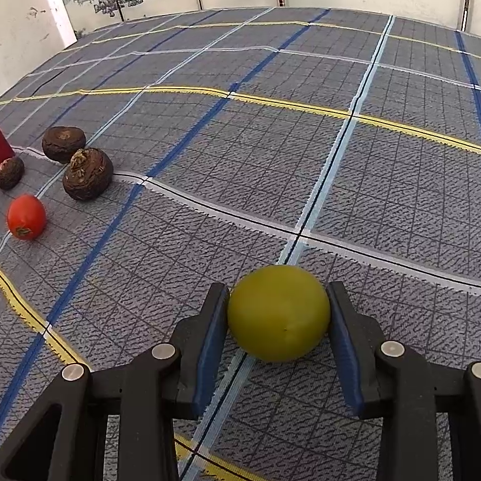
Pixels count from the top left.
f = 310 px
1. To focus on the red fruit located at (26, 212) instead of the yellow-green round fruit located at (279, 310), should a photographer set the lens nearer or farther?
Farther.
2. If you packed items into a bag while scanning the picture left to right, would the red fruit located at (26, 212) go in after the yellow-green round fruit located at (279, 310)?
No.
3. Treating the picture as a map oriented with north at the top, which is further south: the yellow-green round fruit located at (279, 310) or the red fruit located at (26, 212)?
The yellow-green round fruit.
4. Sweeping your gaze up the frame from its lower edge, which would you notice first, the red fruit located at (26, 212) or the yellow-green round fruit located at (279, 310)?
The yellow-green round fruit.
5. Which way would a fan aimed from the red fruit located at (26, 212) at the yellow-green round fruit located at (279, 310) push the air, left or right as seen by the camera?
Right.
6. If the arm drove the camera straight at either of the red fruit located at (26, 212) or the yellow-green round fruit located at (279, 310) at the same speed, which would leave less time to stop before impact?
The yellow-green round fruit.
